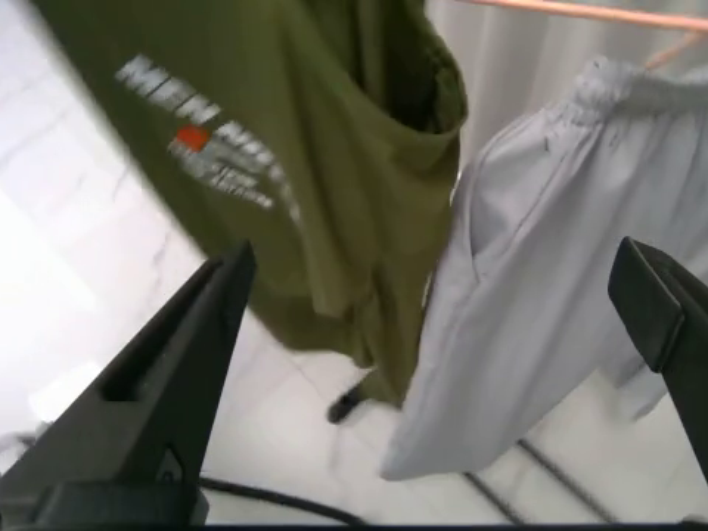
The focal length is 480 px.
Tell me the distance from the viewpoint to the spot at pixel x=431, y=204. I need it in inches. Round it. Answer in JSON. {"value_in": 13}
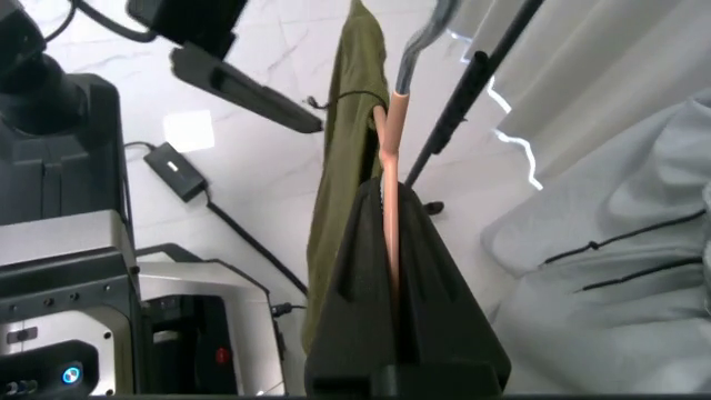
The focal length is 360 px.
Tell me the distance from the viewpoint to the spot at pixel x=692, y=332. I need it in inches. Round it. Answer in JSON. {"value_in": 11}
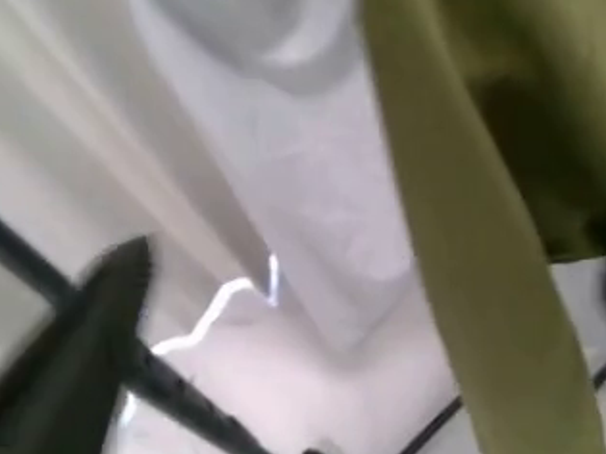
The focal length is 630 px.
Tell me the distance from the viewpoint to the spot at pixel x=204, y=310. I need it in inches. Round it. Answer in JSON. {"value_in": 55}
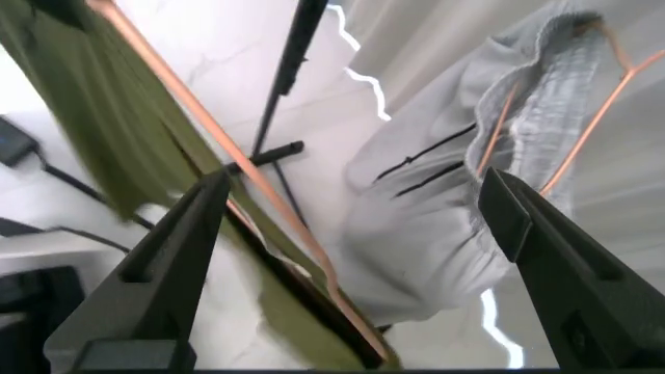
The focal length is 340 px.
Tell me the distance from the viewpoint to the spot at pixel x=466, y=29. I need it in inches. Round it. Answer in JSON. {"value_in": 40}
